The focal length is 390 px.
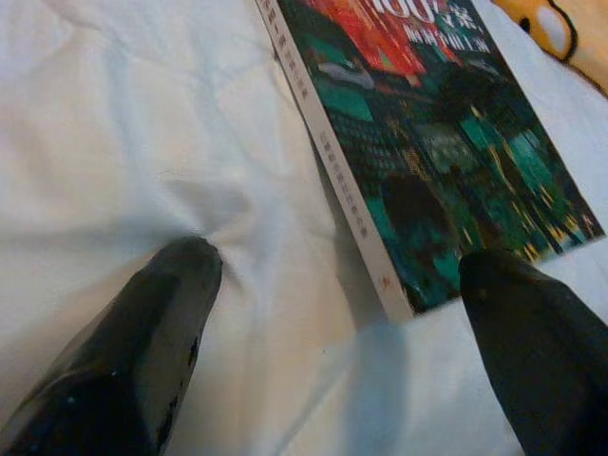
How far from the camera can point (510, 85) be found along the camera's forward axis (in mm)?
219

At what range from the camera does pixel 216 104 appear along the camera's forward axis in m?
0.122

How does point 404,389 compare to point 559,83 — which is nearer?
point 404,389

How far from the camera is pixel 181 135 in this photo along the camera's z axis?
0.107 meters

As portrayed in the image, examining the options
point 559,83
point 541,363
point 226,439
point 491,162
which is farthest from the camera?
point 559,83

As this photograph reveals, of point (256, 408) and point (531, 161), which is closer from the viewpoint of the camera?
point (256, 408)

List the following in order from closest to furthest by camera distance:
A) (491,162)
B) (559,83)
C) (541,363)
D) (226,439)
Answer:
(541,363) < (226,439) < (491,162) < (559,83)

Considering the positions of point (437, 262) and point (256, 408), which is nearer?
point (256, 408)

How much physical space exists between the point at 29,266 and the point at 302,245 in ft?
0.231

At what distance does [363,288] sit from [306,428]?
47 millimetres

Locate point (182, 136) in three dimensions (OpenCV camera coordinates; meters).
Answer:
(-0.034, -0.026, 0.107)

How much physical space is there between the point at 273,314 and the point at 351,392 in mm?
34

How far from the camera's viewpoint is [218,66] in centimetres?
13.0

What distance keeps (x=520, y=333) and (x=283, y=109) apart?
10.1 centimetres

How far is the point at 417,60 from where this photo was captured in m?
0.182

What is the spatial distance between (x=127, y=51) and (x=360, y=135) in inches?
3.03

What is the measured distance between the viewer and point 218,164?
109 mm

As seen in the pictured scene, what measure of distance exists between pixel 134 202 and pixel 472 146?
0.144 metres

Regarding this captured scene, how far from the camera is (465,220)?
14.7 centimetres

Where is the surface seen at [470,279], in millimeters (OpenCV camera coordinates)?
(40, 12, 96)

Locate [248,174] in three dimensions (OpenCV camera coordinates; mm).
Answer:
(-17, -17, 116)

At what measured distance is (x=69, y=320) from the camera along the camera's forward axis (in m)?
0.082

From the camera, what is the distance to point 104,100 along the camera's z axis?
9.7 centimetres
